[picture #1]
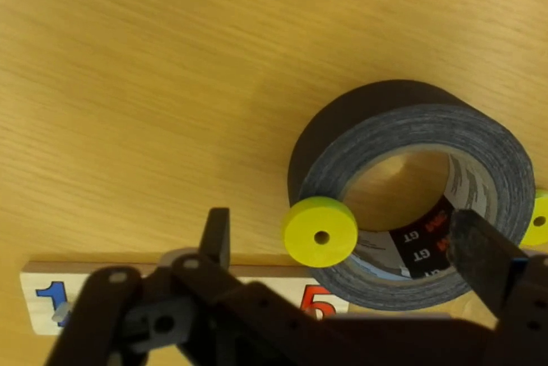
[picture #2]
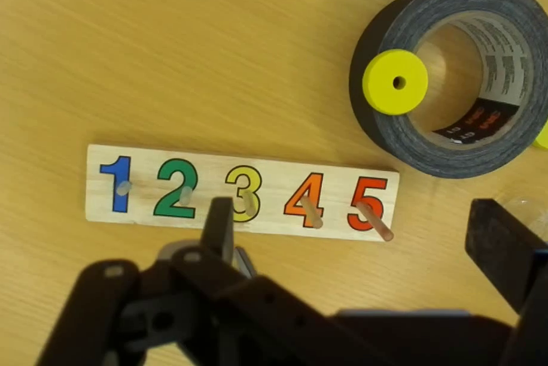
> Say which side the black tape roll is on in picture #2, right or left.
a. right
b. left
a.
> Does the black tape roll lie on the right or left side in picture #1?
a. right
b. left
a.
